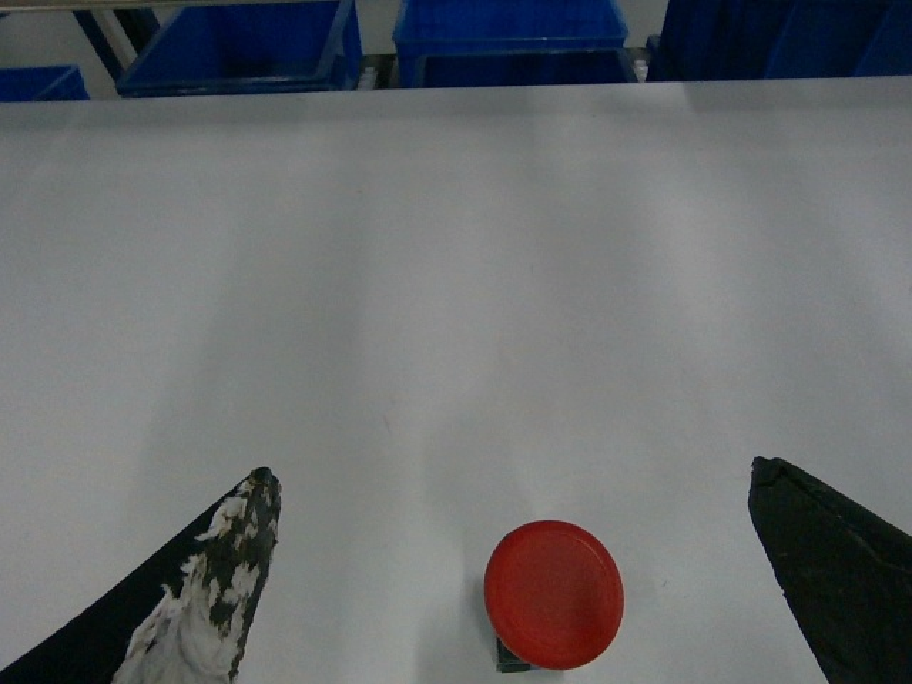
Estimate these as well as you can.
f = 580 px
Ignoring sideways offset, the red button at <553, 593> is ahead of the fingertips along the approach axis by 2.8cm.
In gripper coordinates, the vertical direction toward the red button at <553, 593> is down.
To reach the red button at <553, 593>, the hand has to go right.
